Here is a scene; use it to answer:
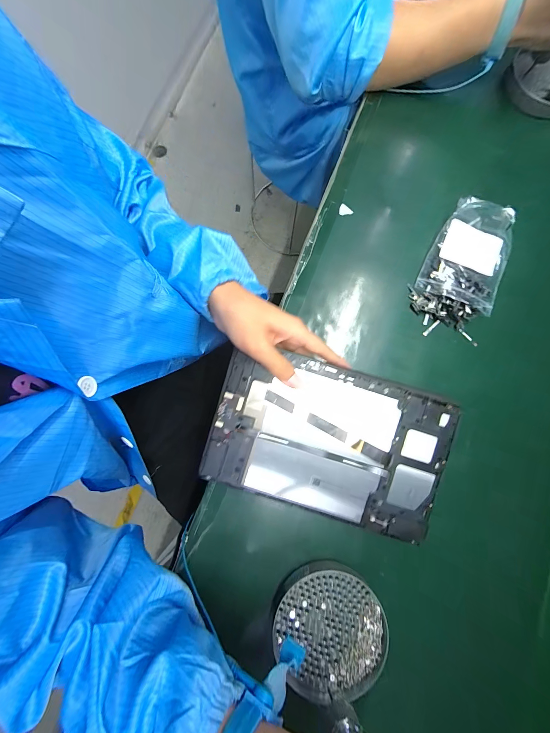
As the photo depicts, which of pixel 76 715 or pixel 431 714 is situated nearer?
pixel 76 715

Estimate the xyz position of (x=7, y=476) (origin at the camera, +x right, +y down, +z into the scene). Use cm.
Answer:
(-19.6, 8.1, 19.8)

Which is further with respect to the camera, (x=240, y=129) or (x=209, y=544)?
(x=240, y=129)

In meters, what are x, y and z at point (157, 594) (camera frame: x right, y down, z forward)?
(-0.111, 0.216, 0.255)

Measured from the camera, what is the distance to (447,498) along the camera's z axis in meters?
0.31

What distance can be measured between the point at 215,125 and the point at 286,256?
80.5 centimetres

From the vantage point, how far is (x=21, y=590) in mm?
220

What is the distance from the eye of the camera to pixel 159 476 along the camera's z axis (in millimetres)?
470

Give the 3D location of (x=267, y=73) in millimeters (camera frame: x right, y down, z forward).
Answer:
(-15, -580, 534)

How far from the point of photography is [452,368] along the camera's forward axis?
336 millimetres

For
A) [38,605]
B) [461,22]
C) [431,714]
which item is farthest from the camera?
[461,22]

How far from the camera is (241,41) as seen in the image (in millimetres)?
520

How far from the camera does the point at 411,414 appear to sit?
28.0cm

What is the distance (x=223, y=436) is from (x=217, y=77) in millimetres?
1620

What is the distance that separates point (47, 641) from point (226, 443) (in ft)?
0.67

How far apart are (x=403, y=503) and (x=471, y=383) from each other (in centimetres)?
17.1

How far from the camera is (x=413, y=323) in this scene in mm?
344

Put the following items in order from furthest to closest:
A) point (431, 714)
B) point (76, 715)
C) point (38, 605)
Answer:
1. point (431, 714)
2. point (38, 605)
3. point (76, 715)

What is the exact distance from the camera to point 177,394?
45.9 centimetres

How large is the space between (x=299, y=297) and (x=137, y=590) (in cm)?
34.4

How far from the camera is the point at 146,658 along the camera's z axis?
22.0cm

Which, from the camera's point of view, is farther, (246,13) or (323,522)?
(246,13)

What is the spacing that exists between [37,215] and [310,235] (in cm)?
29.0
